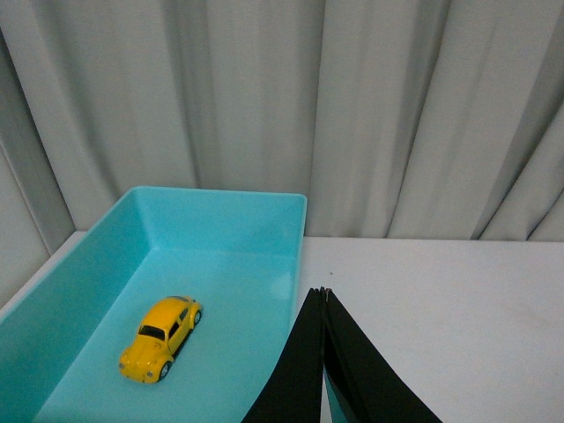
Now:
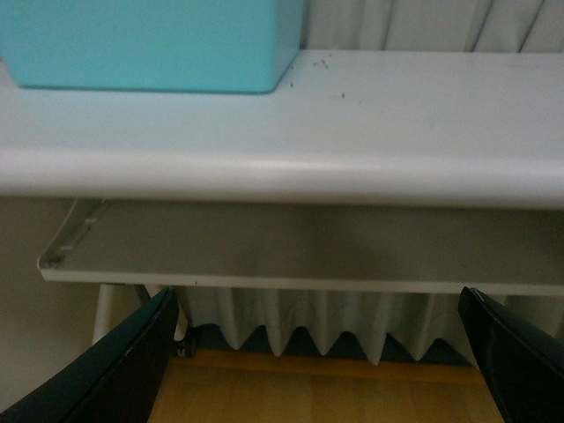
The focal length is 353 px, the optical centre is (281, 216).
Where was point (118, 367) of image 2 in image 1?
on the gripper
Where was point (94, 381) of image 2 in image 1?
on the gripper
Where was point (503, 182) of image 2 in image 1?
out of view
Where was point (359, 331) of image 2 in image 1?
hidden
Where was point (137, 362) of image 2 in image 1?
on the gripper
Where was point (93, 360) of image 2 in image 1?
on the gripper
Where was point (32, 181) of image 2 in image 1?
out of view
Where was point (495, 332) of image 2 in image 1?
on the gripper
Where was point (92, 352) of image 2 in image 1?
on the gripper
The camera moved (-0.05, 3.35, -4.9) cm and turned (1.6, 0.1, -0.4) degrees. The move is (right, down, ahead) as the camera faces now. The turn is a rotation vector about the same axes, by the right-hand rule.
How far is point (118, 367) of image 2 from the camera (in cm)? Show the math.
Match in image 1: it moves with the camera, so can't triangulate
Estimated depth ≈ 7.1 cm
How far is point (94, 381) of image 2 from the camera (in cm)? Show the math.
Match in image 1: it moves with the camera, so can't triangulate
Estimated depth ≈ 6.5 cm
